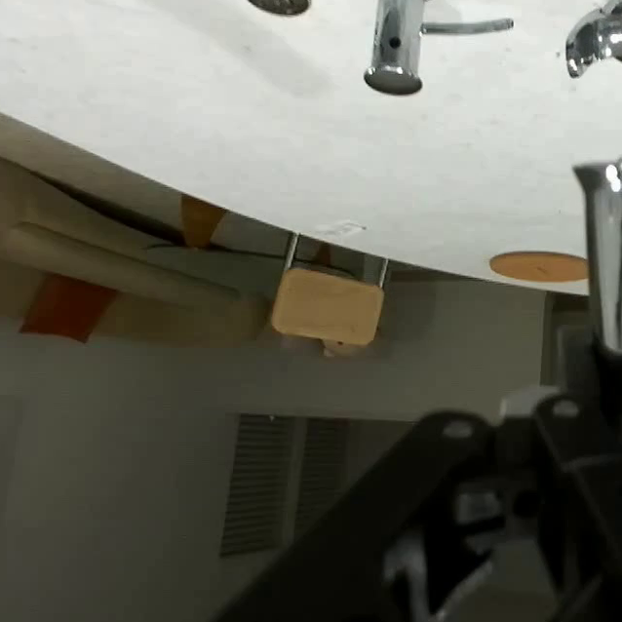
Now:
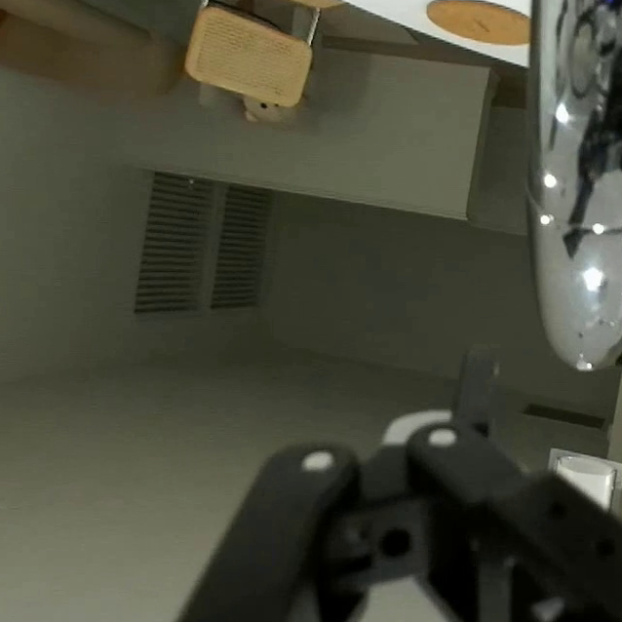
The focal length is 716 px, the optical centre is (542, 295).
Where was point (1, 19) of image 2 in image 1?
[112, 297]
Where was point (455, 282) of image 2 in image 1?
hidden
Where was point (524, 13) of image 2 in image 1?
[580, 256]
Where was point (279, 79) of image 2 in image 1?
[354, 318]
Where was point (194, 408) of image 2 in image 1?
out of view
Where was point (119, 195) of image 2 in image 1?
[208, 441]
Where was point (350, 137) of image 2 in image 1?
[420, 360]
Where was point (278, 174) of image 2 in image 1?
[354, 403]
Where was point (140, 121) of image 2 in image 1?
[229, 369]
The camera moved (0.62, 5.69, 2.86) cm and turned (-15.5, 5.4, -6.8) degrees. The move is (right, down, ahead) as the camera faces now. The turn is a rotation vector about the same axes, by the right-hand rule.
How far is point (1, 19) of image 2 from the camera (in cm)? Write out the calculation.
Same point in image 1: (112, 297)
Lens distortion: small
Corrected for the turn = (112, 297) rotated by (15.5, -5.4, 6.8) degrees = (5, 30)
Disparity in y = 30 - 19 = 11 px
Pixels from centre = 30 - 295 = -265 px
Depth = (focal length · move down - pixels from centre · move ahead) / disparity = (716 · 5.69 - (-265) · 2.86) / 11 = (4074.04 - (-757.9)) / 11 = 4831.94 / 11 = 439.3 cm
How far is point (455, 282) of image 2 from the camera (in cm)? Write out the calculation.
Same point in image 1: hidden, so can't triangulate
Depth by eye ≈ 770.8 cm
